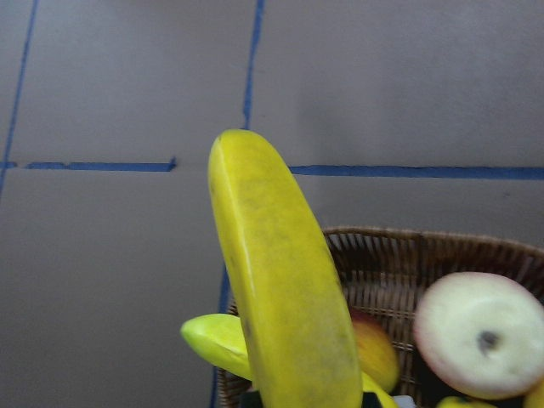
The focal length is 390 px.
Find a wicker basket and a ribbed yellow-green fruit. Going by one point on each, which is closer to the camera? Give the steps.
Wicker basket: at (386, 267), depth ≈ 32.6 cm
Ribbed yellow-green fruit: at (299, 336), depth ≈ 12.0 cm
Comparison: 12.0 < 32.6
Closer to the camera: ribbed yellow-green fruit
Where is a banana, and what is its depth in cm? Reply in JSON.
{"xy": [214, 336], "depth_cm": 28.4}
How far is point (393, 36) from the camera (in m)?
0.371
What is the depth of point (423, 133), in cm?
34.5
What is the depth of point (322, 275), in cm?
13.1
